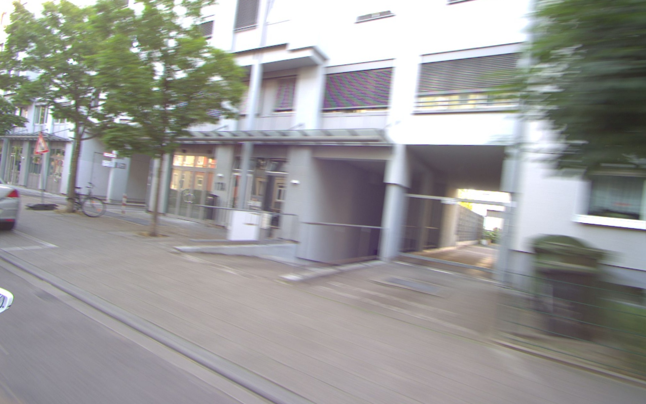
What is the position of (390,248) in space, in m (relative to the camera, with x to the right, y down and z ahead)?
(2.05, 1.13, 10.38)

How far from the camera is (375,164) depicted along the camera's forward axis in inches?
527

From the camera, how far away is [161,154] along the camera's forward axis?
935 centimetres

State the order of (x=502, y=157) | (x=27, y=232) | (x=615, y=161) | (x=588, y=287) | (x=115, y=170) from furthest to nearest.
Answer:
(x=115, y=170) → (x=502, y=157) → (x=27, y=232) → (x=588, y=287) → (x=615, y=161)

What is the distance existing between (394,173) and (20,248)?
360 inches

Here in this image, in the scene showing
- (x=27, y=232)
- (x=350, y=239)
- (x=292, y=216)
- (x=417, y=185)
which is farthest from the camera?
(x=417, y=185)

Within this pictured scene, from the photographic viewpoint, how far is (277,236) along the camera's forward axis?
472 inches

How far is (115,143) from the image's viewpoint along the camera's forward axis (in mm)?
8962

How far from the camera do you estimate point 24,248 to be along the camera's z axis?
656 centimetres

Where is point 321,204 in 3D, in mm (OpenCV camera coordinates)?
(-131, -244, 12652)

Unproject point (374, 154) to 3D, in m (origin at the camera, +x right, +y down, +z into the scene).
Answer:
(1.60, -1.75, 10.64)

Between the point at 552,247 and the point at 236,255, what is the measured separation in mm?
7245

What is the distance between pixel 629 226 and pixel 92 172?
26.4 meters

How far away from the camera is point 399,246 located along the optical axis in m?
11.1

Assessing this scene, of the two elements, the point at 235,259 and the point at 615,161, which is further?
the point at 235,259

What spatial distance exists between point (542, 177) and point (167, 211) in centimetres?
1545

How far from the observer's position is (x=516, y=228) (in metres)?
8.47

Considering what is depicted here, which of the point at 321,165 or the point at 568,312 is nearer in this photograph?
the point at 568,312

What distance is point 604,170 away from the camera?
333 centimetres

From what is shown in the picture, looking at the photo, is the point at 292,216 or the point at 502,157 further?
the point at 292,216

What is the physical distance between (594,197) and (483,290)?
350 cm

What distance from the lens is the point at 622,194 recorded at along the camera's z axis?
25.6 feet

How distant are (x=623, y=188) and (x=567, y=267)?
5.08 meters
